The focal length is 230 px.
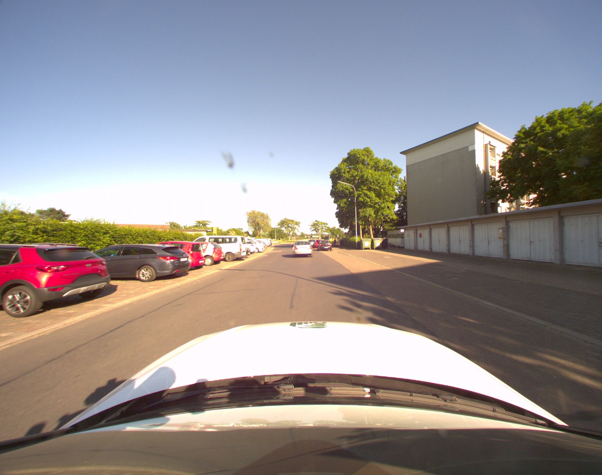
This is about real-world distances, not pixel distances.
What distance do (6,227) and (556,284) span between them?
1933 centimetres

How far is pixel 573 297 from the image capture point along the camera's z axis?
5372mm

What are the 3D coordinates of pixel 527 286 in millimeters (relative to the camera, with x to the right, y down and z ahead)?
(6470, 1457, 6558)

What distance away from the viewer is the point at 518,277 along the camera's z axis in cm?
793

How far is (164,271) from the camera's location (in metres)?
8.80

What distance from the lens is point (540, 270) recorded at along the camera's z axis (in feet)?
31.8

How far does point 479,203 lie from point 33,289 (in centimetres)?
3928

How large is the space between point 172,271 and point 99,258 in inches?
120

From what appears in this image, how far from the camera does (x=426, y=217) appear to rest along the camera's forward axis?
36.7 meters

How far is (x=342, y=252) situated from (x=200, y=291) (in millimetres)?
19457

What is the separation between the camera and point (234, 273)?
10558mm

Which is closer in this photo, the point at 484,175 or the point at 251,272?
the point at 251,272

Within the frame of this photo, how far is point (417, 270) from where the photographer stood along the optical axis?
10.4 metres

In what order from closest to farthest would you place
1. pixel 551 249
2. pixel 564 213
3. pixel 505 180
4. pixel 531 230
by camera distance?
pixel 564 213 → pixel 551 249 → pixel 531 230 → pixel 505 180

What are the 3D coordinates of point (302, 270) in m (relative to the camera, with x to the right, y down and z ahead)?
(-0.12, 1.64, 10.91)

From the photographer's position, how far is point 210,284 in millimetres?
8248

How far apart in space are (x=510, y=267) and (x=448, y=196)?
26639 millimetres

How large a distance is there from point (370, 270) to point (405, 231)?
19.2 metres

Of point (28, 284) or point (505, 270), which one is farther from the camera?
point (505, 270)

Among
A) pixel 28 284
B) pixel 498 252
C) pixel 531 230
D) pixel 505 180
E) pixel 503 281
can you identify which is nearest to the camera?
pixel 28 284

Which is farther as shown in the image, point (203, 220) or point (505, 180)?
point (203, 220)

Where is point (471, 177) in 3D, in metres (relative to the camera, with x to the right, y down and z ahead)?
(22.98, -8.05, 31.15)

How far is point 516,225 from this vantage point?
43.2 feet
